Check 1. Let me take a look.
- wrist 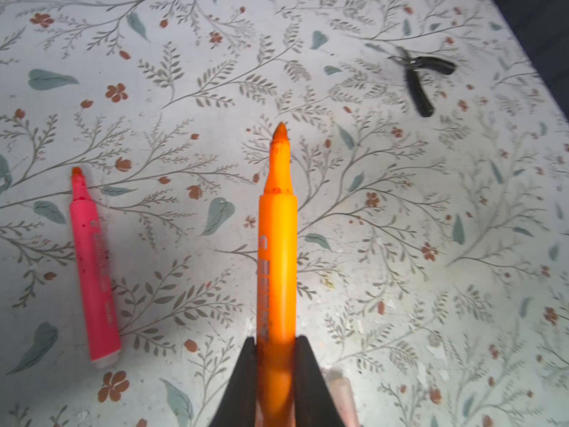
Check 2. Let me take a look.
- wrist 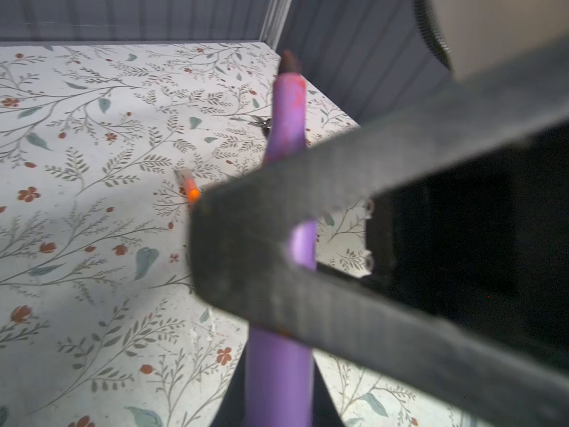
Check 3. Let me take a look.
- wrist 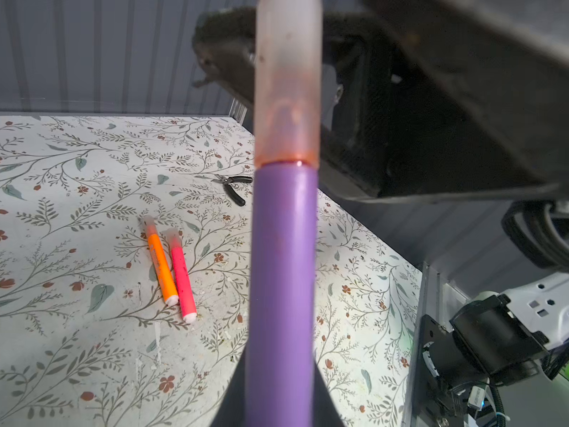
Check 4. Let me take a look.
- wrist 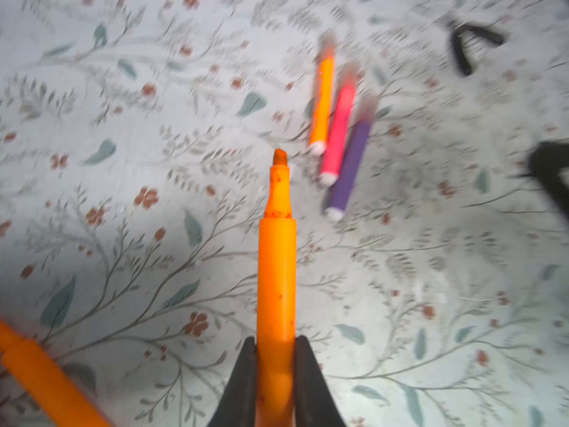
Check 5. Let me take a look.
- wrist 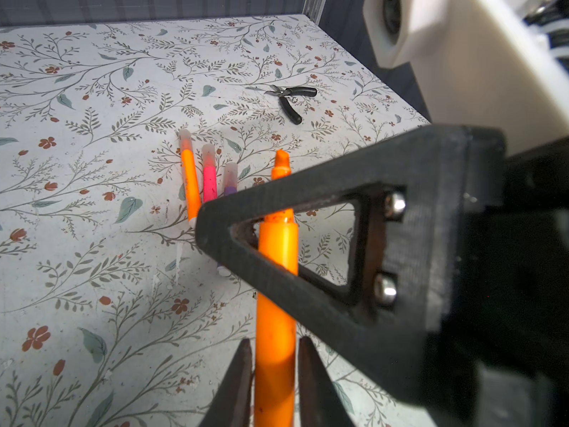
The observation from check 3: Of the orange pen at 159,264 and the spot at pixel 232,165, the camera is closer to the orange pen at 159,264.
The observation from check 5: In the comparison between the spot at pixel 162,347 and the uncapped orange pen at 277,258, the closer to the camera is the uncapped orange pen at 277,258.
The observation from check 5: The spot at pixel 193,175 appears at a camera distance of 27cm.
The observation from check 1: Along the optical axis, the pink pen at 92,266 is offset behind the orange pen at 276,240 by 6cm.
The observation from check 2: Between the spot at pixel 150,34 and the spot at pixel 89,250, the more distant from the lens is the spot at pixel 150,34.
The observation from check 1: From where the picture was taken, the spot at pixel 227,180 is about 20cm away.
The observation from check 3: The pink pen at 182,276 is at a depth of 30cm.
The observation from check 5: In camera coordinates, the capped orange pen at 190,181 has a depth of 27cm.
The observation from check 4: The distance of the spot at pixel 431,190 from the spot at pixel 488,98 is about 16cm.
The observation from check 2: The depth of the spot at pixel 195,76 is 44cm.
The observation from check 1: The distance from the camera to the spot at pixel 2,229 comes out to 15cm.
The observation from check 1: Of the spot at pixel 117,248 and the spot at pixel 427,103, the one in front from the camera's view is the spot at pixel 117,248.
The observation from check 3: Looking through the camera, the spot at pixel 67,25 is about 39cm away.
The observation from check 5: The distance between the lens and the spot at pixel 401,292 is 6cm.
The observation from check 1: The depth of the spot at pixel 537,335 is 26cm.
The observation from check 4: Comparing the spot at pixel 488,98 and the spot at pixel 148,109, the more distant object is the spot at pixel 488,98.
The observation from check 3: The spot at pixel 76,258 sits 27cm from the camera.
